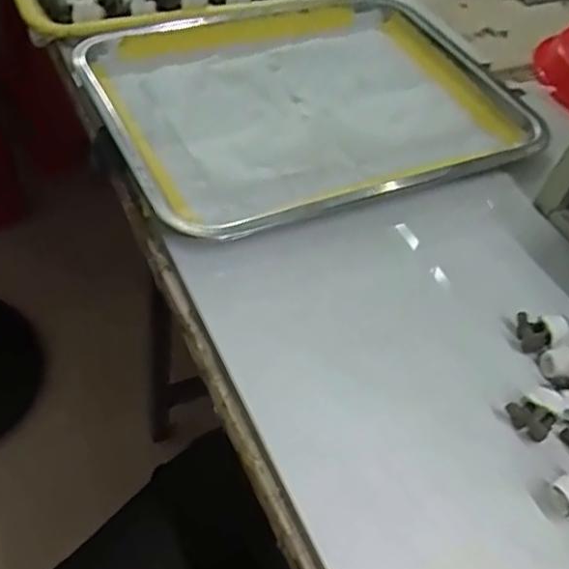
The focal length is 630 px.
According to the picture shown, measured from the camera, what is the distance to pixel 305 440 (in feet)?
1.173

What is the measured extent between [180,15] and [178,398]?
713 mm

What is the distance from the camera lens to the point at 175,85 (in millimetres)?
550

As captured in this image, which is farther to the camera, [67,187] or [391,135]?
[67,187]

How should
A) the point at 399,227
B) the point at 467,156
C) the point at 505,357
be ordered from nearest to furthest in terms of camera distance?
1. the point at 505,357
2. the point at 399,227
3. the point at 467,156

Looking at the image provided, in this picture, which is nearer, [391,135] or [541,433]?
[541,433]

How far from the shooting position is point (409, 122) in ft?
1.835

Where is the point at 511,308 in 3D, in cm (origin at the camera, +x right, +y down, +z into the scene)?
(15.1, 1.7, 44.4)

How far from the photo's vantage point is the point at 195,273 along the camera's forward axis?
1.358 ft

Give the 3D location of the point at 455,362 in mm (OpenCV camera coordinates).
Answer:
(108, 51, 413)

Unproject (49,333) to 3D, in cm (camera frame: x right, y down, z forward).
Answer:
(-46.4, 9.7, 120.0)

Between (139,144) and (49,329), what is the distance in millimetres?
831

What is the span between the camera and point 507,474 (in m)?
0.368

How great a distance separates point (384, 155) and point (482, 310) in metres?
0.160

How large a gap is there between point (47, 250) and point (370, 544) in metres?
1.616

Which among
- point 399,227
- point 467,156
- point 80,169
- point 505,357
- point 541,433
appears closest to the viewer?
point 541,433

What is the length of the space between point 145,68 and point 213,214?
0.190 meters

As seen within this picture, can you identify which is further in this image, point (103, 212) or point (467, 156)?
point (103, 212)

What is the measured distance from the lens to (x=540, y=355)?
0.416 meters

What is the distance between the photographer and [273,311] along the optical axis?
15.89 inches

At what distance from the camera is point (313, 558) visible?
0.318m

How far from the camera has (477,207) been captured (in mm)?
502

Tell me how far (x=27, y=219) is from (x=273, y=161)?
4.483 ft
